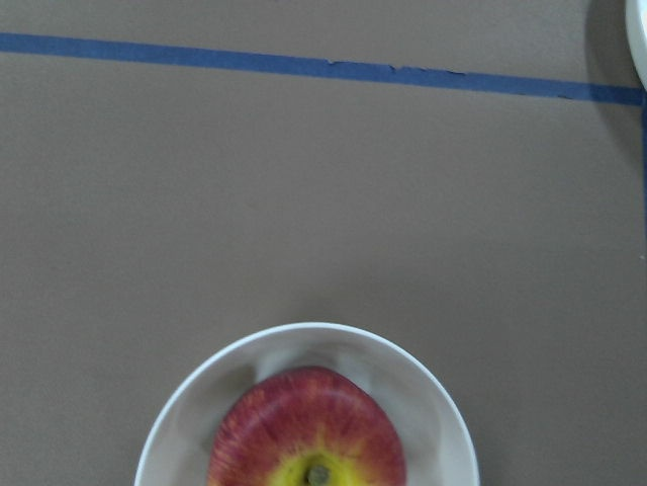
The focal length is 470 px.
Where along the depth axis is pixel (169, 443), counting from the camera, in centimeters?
Approx. 17.7 cm.
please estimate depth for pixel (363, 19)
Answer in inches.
Approx. 9.3 in.
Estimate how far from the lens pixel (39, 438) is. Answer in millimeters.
Approx. 203 mm.
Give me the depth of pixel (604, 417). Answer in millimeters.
Approx. 220 mm.
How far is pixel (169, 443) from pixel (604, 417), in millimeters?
Approx. 195 mm.
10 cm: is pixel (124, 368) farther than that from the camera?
Yes.
